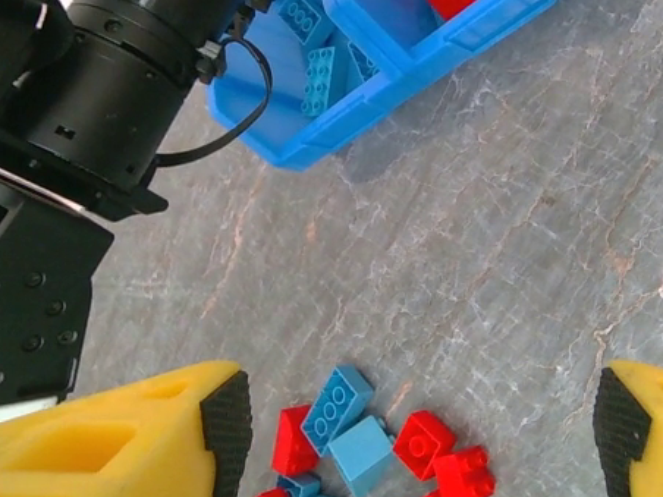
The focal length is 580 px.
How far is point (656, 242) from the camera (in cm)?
34.1
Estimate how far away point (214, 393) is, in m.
0.079
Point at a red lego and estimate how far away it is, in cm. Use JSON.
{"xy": [464, 477], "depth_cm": 36.2}
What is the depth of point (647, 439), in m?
0.074
